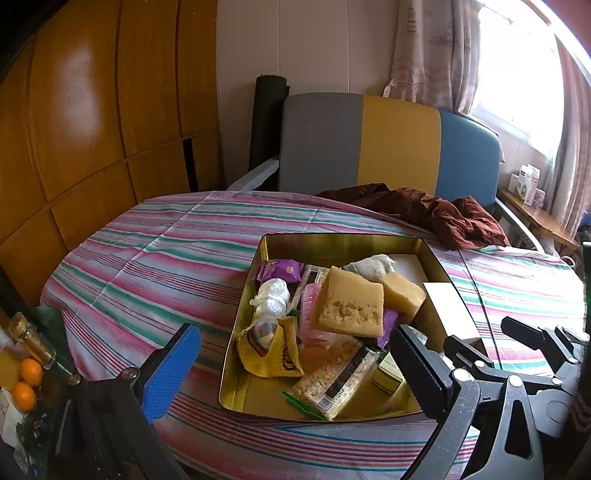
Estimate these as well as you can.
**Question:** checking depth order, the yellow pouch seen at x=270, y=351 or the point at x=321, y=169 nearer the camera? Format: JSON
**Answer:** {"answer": "yellow pouch seen at x=270, y=351"}

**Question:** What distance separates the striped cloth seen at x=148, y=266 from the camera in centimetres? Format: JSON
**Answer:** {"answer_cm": 38.7}

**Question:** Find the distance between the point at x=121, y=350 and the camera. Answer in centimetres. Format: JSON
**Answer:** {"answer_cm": 23.3}

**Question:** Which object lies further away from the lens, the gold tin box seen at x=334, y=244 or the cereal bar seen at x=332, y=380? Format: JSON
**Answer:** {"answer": "gold tin box"}

